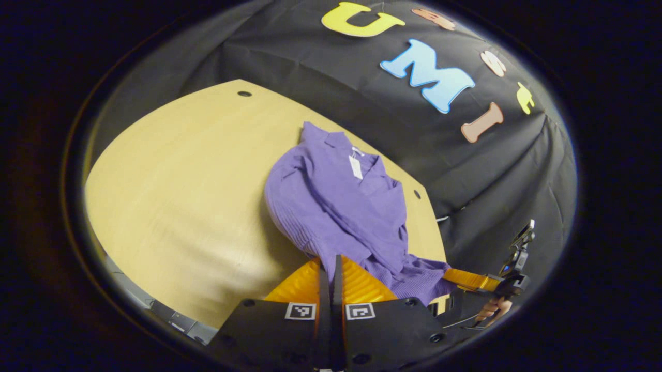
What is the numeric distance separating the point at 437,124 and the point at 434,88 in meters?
0.210

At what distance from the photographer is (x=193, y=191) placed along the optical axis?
22.7 cm

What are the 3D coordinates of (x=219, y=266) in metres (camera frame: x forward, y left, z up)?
(0.186, 0.170, -0.133)

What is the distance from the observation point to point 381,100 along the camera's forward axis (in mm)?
619

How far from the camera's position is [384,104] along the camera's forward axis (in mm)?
630

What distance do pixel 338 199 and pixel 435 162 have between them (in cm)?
73.7

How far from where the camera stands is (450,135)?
65.1 centimetres

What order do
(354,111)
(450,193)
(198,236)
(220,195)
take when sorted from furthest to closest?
1. (450,193)
2. (354,111)
3. (220,195)
4. (198,236)

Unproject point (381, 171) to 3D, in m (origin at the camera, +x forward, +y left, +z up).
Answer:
(0.626, -0.201, 0.082)

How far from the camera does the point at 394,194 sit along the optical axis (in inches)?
21.92

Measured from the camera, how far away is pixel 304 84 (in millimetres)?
609

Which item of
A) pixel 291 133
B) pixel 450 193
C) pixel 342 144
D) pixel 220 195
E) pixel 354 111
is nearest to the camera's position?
pixel 220 195

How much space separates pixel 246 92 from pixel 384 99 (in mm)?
606

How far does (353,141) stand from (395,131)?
0.231m

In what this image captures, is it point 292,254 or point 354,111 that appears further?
point 354,111

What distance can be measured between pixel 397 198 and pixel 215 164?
1.817ft

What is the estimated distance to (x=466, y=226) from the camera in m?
0.710

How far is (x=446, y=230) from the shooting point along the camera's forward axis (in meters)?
0.852

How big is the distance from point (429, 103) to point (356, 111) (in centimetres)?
36.0

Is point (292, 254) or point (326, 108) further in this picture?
point (326, 108)

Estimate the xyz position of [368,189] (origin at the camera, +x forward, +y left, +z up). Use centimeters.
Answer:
(51.4, -12.0, 0.3)

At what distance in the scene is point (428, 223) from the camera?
25.34 inches

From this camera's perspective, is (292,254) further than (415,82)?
No
